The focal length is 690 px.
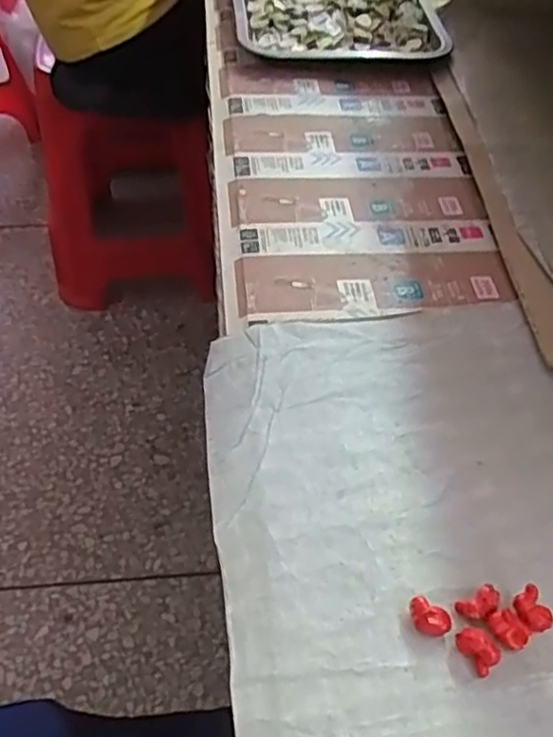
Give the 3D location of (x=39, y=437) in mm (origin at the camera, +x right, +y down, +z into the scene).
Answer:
(-424, 125, 1248)

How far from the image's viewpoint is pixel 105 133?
1.389 metres

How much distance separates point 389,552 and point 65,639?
83.1 cm

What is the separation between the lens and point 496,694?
0.985ft

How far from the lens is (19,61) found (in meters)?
1.824

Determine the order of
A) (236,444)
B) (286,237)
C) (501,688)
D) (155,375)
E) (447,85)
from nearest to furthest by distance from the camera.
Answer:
(501,688) < (236,444) < (286,237) < (447,85) < (155,375)

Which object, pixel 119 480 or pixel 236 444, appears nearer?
pixel 236 444

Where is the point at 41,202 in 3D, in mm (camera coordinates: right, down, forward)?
(-575, -405, 1725)

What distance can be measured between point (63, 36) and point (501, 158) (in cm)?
83.6

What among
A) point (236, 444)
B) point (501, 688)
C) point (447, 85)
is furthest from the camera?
point (447, 85)

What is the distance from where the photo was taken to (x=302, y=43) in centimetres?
66.8

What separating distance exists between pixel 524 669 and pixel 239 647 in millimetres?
130

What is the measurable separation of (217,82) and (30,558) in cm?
80.6

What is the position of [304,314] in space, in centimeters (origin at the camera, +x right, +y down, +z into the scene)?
(1.8, -3.5, 45.0)

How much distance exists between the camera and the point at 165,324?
1.430m

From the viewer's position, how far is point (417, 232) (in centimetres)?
51.4

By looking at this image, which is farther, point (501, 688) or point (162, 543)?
point (162, 543)

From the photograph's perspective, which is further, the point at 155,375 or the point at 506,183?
the point at 155,375

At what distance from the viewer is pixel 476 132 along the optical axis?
0.578 m

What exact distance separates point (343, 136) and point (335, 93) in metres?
0.073

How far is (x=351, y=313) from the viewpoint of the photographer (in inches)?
17.88

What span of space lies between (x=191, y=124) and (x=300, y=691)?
1175mm

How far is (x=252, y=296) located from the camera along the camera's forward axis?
1.511 ft
